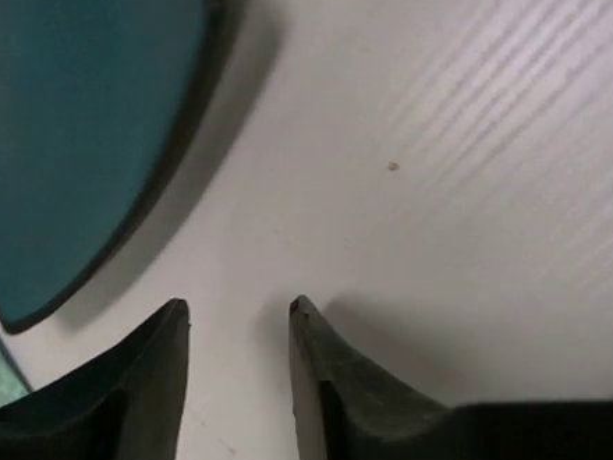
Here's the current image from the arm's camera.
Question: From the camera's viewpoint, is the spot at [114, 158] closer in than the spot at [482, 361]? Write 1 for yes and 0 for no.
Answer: 0

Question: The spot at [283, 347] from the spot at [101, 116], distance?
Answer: 9.3 cm

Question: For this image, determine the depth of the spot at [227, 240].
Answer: 17.1 cm

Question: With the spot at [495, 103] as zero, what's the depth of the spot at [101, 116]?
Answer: 4.9 cm

